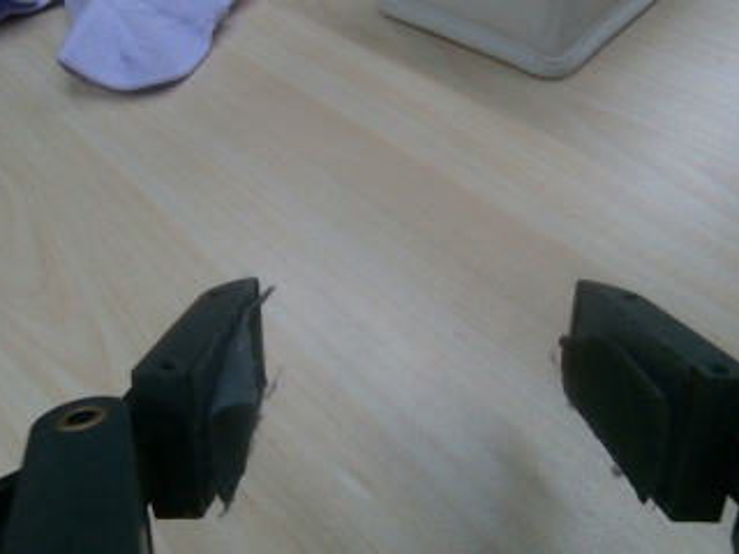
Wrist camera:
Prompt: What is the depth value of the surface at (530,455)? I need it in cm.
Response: Somewhere near 12.5 centimeters.

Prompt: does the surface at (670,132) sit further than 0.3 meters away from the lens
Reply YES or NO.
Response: NO

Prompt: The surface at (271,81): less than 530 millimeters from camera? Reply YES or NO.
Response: YES

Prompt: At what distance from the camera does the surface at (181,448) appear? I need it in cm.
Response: Maybe 6.2 centimeters.

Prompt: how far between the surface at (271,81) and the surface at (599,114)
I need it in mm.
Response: It comes to 138 millimeters.

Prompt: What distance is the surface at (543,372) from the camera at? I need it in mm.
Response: 137 millimeters or so.

